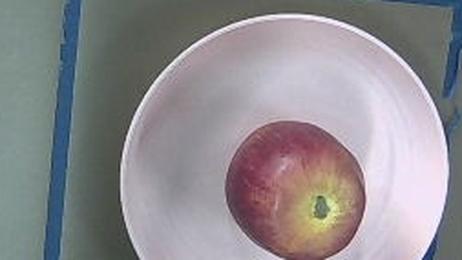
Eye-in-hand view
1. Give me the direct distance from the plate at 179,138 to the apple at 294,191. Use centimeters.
8.8 centimeters
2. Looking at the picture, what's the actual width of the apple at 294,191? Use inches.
3.0 inches
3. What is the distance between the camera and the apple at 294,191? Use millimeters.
456 millimeters
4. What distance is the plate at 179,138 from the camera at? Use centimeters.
51.8 centimeters
